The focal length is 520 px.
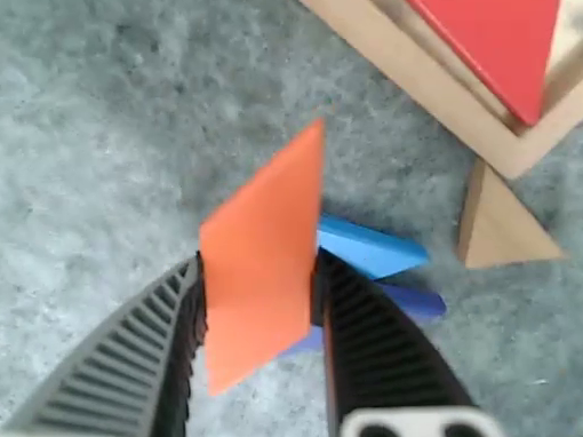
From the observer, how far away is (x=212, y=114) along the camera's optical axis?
0.463 feet

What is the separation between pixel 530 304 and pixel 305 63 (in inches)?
4.79

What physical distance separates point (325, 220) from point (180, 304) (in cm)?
5.5

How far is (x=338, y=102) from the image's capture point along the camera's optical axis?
143 mm

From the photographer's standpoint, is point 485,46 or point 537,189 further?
point 537,189

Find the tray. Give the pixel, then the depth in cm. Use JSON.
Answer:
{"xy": [388, 38], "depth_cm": 12.5}

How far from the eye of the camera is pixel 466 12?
12.1 cm

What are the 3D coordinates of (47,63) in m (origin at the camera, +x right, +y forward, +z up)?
(-0.063, 0.130, 0.040)

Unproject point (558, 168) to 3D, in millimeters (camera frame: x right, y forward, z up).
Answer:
(79, 159, 15)

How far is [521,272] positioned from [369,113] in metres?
0.081

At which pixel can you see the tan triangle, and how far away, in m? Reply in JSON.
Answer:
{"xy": [496, 229], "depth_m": 0.157}

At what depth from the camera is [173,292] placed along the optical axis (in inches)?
4.34

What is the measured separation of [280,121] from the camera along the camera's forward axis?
144 millimetres

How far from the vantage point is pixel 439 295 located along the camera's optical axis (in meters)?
0.181

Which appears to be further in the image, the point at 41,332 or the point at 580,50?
the point at 41,332

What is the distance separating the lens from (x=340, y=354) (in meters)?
0.096

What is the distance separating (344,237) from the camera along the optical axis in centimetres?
14.7

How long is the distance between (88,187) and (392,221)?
0.304ft

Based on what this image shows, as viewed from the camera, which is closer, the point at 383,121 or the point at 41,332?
the point at 383,121
